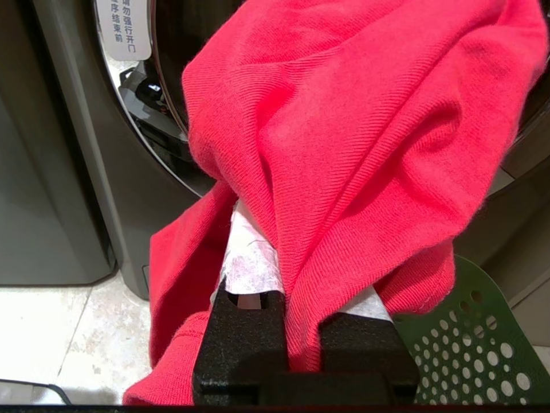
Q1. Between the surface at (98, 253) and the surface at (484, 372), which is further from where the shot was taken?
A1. surface at (98, 253)

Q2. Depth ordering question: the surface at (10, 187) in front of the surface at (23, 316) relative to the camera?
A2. Yes

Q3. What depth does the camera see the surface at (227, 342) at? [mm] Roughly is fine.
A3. 76

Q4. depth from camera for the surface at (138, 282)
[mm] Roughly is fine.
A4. 713

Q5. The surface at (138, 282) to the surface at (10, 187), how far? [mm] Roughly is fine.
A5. 287

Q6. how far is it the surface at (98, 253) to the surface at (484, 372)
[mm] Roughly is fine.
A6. 649

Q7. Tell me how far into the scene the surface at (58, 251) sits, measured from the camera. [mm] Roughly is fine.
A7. 663

